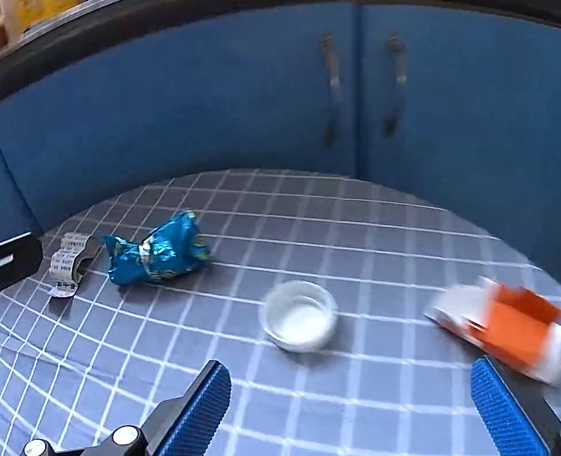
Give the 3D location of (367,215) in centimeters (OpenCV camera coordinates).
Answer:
(6.2, -0.9, 25.0)

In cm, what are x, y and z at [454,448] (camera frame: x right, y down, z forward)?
(7.5, 10.0, 12.4)

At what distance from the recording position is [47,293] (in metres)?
0.24

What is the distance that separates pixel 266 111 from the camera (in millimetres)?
316

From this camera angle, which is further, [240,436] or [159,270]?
[159,270]

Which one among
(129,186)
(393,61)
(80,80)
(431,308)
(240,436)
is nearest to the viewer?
(240,436)

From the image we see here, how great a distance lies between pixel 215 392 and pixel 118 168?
0.926 feet

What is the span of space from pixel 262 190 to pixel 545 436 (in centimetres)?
26.1

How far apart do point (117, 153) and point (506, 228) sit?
54.7 centimetres

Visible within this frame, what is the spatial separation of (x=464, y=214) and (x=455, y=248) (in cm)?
27.3

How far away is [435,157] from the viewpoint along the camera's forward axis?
0.38 meters

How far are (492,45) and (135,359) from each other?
1.369ft

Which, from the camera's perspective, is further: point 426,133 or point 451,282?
point 426,133

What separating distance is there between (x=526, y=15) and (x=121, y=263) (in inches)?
17.60

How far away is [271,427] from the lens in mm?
150

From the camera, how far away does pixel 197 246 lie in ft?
0.73

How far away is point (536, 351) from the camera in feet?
0.41

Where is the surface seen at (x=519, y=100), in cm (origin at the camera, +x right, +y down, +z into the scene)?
(27.3, -16.3, 33.7)

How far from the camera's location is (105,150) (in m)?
0.31

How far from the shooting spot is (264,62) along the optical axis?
0.938 feet

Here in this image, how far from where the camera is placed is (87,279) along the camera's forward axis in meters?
0.25

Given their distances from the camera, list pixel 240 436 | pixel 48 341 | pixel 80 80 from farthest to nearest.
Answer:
1. pixel 80 80
2. pixel 48 341
3. pixel 240 436

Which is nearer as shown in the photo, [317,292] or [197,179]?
[317,292]
